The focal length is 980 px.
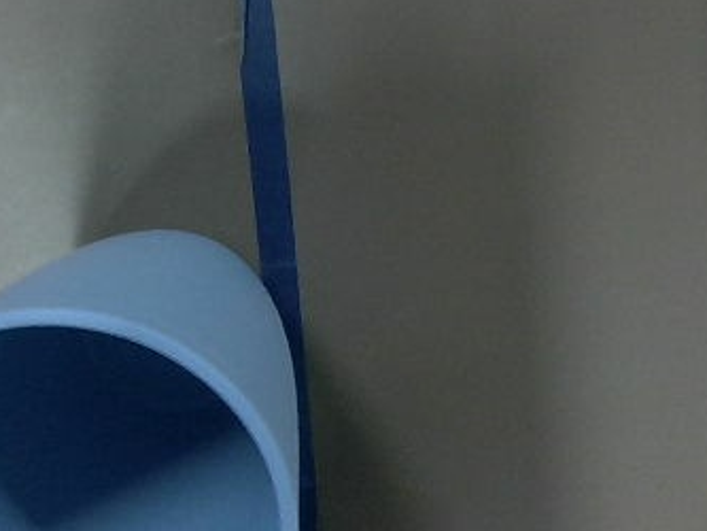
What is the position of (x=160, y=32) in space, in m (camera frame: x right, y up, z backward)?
(-0.048, 0.058, -0.244)

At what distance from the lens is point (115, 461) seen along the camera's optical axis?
247mm

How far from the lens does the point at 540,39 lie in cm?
24.5

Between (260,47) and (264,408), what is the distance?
0.367ft

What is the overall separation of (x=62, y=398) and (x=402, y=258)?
0.094m

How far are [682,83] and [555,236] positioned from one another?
5.0cm

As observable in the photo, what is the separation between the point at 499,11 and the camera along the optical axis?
0.798 ft

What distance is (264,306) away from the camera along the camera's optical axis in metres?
0.234

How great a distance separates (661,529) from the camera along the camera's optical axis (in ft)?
0.924

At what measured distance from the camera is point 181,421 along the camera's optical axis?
0.262 meters

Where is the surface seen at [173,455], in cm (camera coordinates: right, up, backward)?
(-4.6, -4.8, -25.2)

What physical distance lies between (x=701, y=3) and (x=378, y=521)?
0.533 feet

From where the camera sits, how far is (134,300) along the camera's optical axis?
167mm

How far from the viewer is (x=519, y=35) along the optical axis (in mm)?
245

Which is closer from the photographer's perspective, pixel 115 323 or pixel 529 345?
pixel 115 323

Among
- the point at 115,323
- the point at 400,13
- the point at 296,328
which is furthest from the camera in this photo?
the point at 296,328

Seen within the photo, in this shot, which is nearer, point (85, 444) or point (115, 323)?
point (115, 323)

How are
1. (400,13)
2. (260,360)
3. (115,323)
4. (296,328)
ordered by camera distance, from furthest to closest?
(296,328) > (400,13) > (260,360) > (115,323)

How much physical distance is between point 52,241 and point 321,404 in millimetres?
84

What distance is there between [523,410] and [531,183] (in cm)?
6.3

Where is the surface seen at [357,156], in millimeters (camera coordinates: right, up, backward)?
(1, 28, -253)

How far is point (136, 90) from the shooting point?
24.7cm

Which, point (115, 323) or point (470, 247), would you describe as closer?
point (115, 323)
